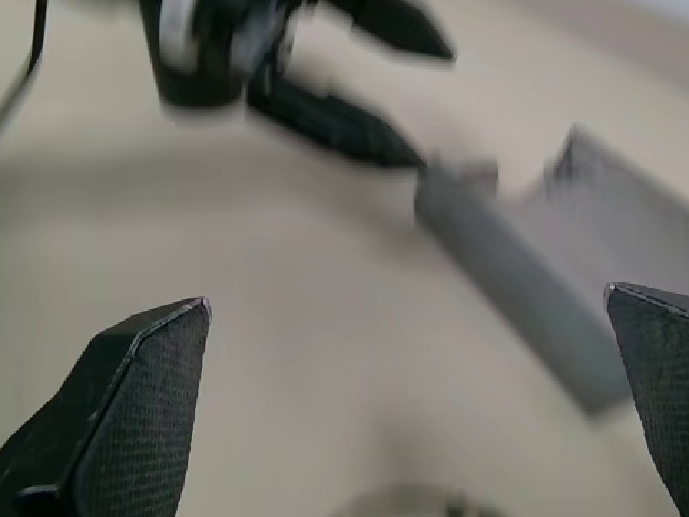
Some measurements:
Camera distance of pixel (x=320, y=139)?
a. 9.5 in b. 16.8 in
a
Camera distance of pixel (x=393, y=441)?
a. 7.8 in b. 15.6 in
a
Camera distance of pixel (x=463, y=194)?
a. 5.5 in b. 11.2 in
b
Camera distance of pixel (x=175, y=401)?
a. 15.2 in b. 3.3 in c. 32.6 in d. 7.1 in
b
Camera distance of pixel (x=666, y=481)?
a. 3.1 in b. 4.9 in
a
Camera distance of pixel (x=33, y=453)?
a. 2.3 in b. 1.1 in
a
